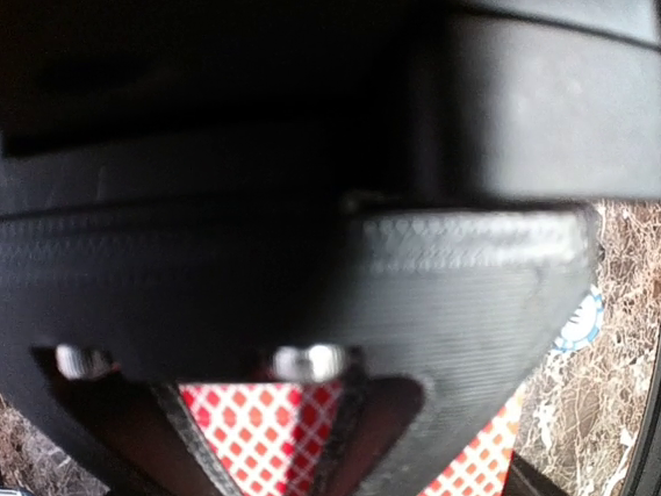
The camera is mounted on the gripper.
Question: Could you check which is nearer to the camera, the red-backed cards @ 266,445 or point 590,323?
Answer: The red-backed cards @ 266,445.

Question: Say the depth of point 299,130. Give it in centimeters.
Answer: Around 3.1 centimeters.

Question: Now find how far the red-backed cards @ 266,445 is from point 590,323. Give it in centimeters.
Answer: Around 19.7 centimeters.

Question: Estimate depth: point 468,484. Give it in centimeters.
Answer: Around 6.6 centimeters.

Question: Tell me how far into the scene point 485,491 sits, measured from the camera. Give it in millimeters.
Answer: Around 67 millimeters.

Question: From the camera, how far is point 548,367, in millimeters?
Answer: Around 194 millimeters.

